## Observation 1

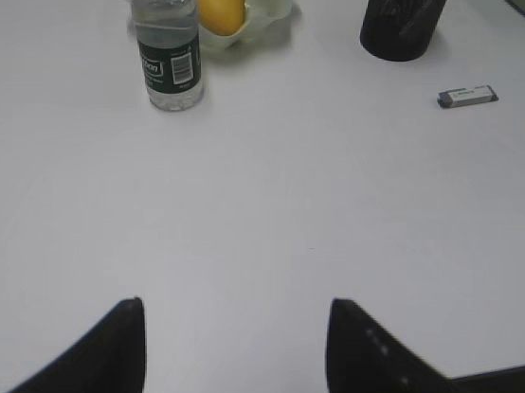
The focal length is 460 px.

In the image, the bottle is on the left.
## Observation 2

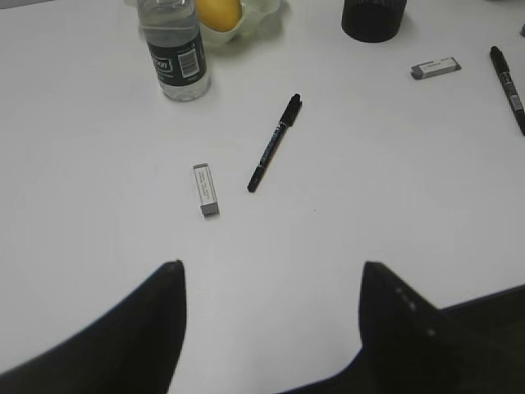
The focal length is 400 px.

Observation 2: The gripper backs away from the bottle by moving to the right.
